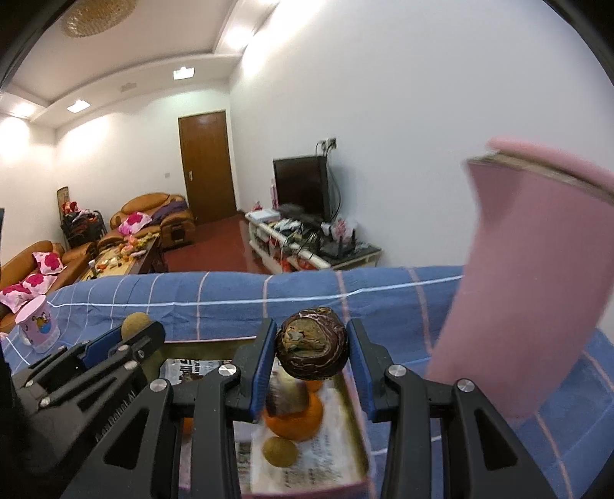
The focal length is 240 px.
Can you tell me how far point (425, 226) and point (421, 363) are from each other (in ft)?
3.162

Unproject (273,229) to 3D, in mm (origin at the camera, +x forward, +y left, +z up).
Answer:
(1833, 284, 277)

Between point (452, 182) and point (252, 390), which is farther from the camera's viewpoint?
point (452, 182)

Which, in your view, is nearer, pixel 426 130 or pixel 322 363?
pixel 322 363

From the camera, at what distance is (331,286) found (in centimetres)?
27.3

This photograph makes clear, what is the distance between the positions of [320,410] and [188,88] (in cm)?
487.9

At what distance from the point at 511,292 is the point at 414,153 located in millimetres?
1076

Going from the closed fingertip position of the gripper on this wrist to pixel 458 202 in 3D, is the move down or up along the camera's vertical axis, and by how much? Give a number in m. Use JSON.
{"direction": "up", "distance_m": 0.297}

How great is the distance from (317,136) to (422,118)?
91.9 cm

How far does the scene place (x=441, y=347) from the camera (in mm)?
182

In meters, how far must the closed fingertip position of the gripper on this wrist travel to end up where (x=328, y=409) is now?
0.109

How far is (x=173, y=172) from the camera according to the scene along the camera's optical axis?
11.289ft

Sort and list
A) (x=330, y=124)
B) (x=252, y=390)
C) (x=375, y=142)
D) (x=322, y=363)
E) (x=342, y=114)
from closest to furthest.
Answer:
(x=252, y=390) < (x=322, y=363) < (x=375, y=142) < (x=342, y=114) < (x=330, y=124)

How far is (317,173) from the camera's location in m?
1.438

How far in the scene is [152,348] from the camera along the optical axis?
119 millimetres

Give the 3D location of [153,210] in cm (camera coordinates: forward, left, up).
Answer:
(305.3, 245.4, 84.2)

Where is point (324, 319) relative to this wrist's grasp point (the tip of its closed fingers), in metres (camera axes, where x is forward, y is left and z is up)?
(-0.016, -0.006, 0.010)

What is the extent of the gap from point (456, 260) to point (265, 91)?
2.534 meters

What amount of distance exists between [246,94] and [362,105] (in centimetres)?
243.8

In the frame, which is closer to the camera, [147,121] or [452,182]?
[452,182]

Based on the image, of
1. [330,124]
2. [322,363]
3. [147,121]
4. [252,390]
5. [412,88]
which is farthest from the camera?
[147,121]

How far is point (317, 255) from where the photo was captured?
1.301 meters

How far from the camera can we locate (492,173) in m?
0.087

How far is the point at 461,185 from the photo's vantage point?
0.785 meters

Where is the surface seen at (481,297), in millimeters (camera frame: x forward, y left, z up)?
(125, -113, -22)

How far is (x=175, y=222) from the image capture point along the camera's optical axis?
283.5 centimetres

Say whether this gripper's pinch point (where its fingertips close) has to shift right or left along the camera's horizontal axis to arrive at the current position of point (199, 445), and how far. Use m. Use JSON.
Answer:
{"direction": "left", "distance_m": 0.028}
